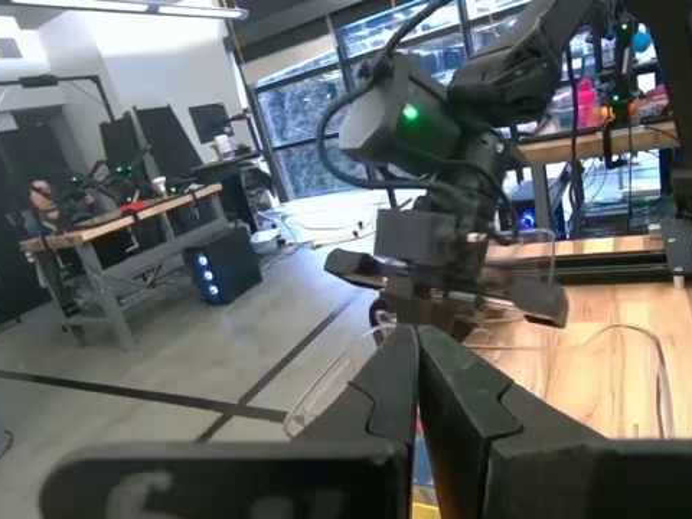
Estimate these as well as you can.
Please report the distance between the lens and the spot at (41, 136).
about 4260 mm
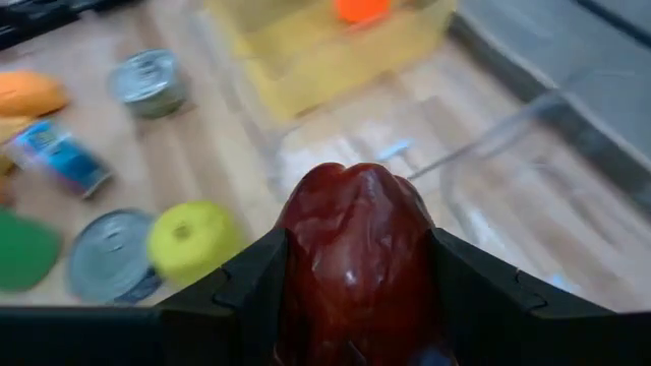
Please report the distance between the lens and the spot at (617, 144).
about 303 mm
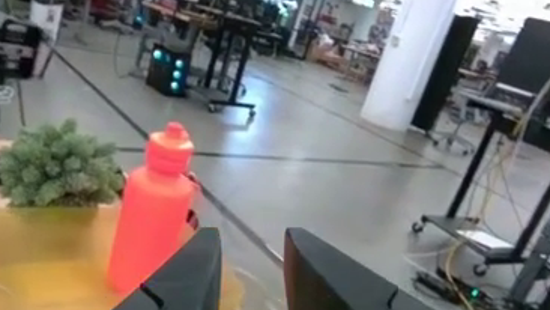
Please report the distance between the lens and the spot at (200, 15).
about 5098 mm
